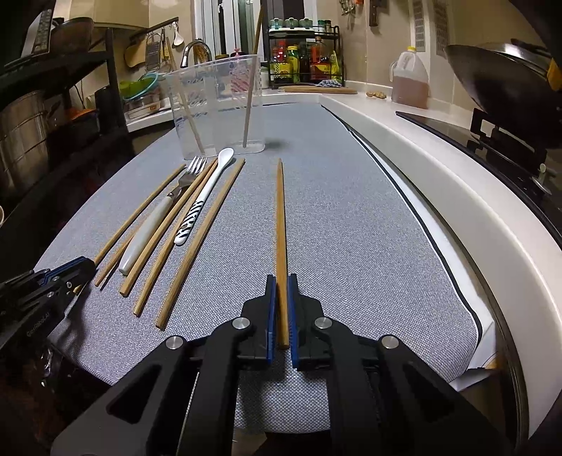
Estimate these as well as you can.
In this image, the depth of point <267, 400> is roughly 3.1 inches.
The distance between the lens and point <147, 338> is 4.0 inches.
Along the camera's viewing axis, point <218, 143> is 12.5 inches out.
The estimated depth of point <364, 237> from the camera is 6.4 inches.
